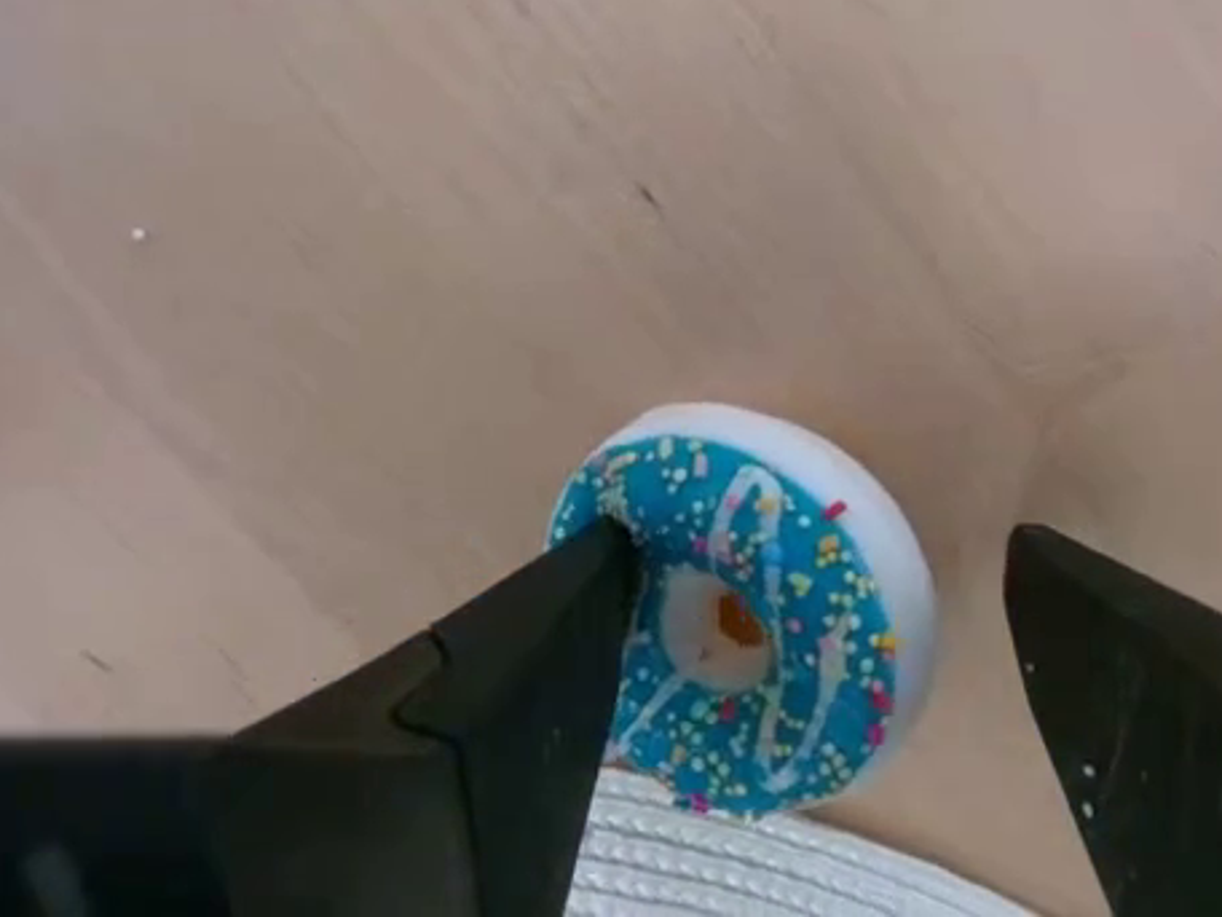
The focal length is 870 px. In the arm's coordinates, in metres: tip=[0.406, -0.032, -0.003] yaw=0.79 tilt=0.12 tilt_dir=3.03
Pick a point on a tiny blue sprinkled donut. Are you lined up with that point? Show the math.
Tiny blue sprinkled donut: pixel (783, 626)
Spot straight below the gripper: (824, 581)
Error right in the picture ~ -0.005 m
Error up in the picture ~ -0.001 m
Picture right, in the arm's axes = (cos(yaw), sin(yaw)) = (cos(0.79), sin(0.79)) = (0.704, 0.710)
Picture up, in the arm's axes = (-sin(yaw), cos(yaw)) = (-0.710, 0.704)
Move = error right * picture right + error up * picture up = -0.005 * (0.704, 0.710) + (-0.001) * (-0.710, 0.704) = (-0.003, -0.004) m
New position = tip + move = (0.406, -0.032) + (-0.003, -0.004) = (0.403, -0.036) m
Length of the move = sqrt((-0.003)**2 + (-0.004)**2) = 0.005 m
Lined up (within 0.02 m)? 0.005 < 0.02, so yes
